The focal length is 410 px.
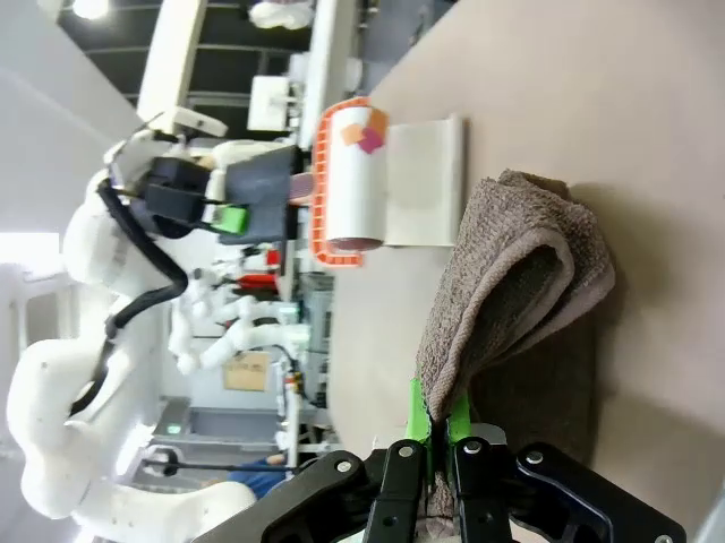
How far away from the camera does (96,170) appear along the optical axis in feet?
10.081

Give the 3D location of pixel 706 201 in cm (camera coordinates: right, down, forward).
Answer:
(13.1, -3.1, 11.2)

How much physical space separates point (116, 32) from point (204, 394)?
18.491 feet

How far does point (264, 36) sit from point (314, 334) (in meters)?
5.489

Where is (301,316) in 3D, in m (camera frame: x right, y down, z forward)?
(-0.312, 0.186, 2.357)

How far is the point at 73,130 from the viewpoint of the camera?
250.7 centimetres

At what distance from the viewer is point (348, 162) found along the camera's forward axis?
0.274 m

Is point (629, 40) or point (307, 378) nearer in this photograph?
point (629, 40)

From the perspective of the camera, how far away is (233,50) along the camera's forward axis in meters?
5.482

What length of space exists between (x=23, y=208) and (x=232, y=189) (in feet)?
8.606

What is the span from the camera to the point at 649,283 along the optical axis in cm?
14.2

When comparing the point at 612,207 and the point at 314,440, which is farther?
the point at 314,440

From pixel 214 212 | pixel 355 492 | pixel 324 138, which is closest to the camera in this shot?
pixel 355 492

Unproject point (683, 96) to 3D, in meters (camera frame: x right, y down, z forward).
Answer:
(0.132, -0.076, 0.116)

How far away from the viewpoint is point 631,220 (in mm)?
152

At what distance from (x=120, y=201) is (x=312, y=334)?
1.748m

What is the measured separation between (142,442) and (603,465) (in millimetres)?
5340

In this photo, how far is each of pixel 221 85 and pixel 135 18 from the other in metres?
1.910

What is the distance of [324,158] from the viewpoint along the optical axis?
0.947 feet

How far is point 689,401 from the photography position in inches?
4.52

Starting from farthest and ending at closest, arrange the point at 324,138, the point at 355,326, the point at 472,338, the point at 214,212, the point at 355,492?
the point at 355,326
the point at 214,212
the point at 324,138
the point at 472,338
the point at 355,492

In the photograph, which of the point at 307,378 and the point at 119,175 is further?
the point at 307,378

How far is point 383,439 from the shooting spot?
461 millimetres
